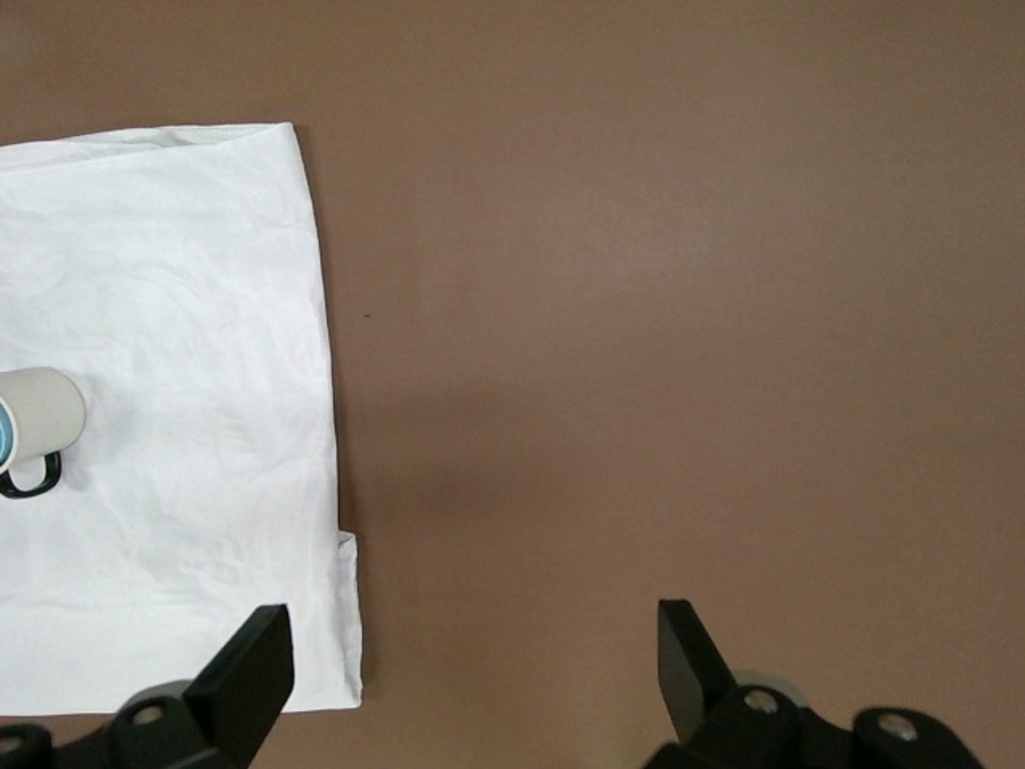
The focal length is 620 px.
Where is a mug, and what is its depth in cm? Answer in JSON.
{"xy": [40, 414], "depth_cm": 58.0}
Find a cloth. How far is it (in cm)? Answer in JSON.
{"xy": [178, 321], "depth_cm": 62.3}
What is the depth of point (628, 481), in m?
0.626
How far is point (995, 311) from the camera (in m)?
0.588
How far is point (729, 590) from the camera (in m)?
0.635
